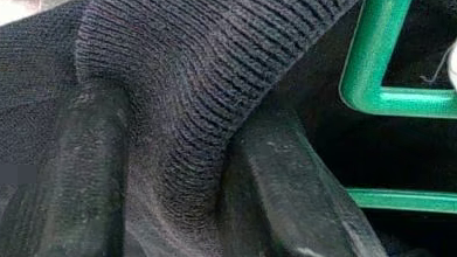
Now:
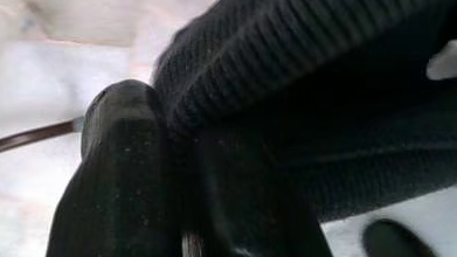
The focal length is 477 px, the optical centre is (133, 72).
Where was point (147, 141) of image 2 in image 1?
on the gripper
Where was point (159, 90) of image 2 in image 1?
on the gripper
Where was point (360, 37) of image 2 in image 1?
on the gripper
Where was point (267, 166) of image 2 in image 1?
on the gripper
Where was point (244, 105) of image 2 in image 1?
on the gripper
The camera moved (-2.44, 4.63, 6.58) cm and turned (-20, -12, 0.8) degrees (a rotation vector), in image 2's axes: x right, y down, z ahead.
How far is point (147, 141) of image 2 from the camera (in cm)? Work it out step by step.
Match in image 1: it moves with the camera, so can't triangulate
Depth by eye ≈ 6.7 cm
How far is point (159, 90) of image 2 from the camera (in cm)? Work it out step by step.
Match in image 1: it moves with the camera, so can't triangulate
Depth by eye ≈ 8.2 cm
